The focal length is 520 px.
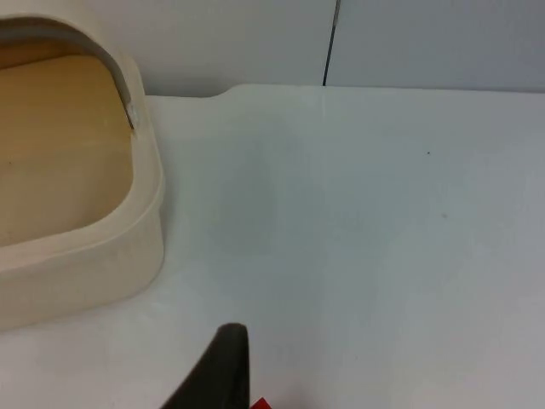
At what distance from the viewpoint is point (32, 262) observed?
399mm

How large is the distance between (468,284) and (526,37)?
0.33 meters

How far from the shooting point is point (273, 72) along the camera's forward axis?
0.70 meters

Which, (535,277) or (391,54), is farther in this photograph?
(391,54)

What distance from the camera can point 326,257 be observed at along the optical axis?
1.858 feet

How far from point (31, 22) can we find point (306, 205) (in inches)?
13.15

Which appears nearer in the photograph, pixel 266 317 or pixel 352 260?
pixel 266 317

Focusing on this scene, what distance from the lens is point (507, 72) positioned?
70.7cm

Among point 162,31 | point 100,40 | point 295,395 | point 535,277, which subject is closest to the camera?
point 100,40

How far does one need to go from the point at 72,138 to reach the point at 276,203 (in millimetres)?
245

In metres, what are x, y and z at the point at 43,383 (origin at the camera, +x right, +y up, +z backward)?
(-0.211, -0.152, -0.485)

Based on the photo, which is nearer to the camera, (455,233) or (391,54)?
(455,233)

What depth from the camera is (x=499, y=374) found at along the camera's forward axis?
0.51 metres

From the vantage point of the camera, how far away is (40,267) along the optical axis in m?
0.41

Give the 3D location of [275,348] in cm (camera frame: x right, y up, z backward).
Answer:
(0.4, -12.7, -51.0)

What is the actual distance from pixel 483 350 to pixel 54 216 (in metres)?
0.47

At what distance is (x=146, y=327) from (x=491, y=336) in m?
0.34

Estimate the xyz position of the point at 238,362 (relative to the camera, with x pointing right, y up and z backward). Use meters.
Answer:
(-0.006, -0.026, -0.093)

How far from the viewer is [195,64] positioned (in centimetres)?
69.2

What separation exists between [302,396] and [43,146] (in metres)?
0.41

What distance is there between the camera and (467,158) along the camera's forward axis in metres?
0.65

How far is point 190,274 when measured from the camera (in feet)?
1.80

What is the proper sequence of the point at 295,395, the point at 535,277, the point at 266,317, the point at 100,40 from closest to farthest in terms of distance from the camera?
the point at 100,40, the point at 295,395, the point at 266,317, the point at 535,277
